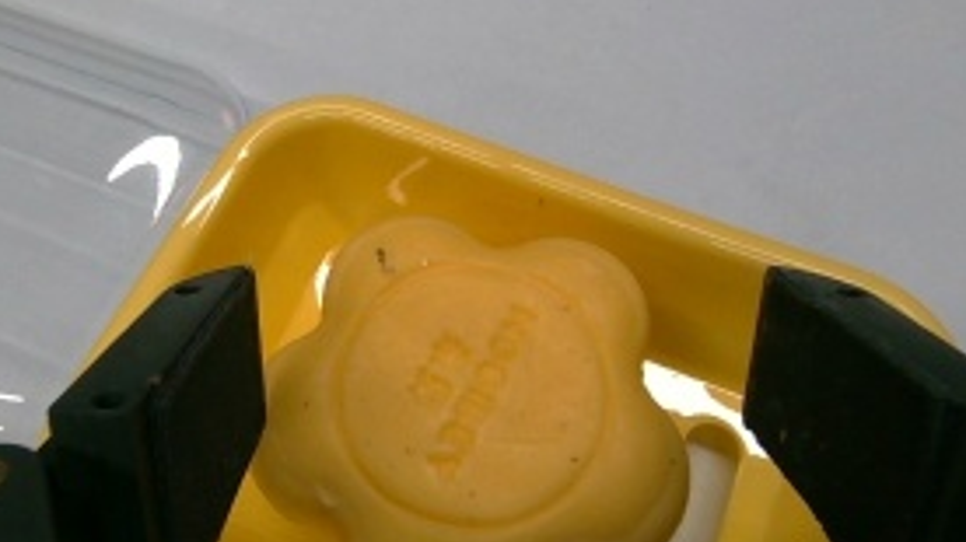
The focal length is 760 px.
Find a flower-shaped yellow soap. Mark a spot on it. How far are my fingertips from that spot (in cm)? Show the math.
Where the fingertips would meet: pixel (500, 334), depth ≈ 11.2 cm
Flower-shaped yellow soap: pixel (474, 438), depth ≈ 10.2 cm
Forward = object depth - fingertip depth = 10.2 - 11.2 = -1.0 cm
Right of the fingertips ≈ -0.4 cm
Down from the fingertips ≈ 1.3 cm
Straight-line distance = √(forward² + right² + down²) = √((-1.0)² + (-0.4)² + 1.3²) = 1.7 cm
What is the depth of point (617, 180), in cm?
17.2
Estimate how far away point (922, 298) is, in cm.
15.9
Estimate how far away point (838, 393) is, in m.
0.080
